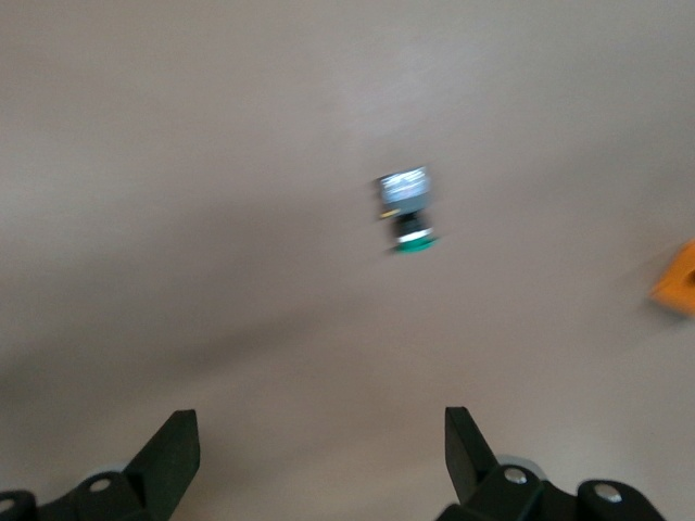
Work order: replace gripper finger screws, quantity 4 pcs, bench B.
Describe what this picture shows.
A blurry view from above a plain beige-grey surface shows a small silvery, black and green item near the middle, part of an orange object at the right edge, and two black gripper fingers at the bottom.
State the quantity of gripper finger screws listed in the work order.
4 pcs
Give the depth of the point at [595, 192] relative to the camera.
around 442 millimeters
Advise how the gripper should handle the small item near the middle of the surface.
Grasp it gently by its sides.
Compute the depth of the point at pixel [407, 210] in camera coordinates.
around 405 millimeters
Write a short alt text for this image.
Black gripper fingers over a pale surface with a small item and a partly visible orange object.
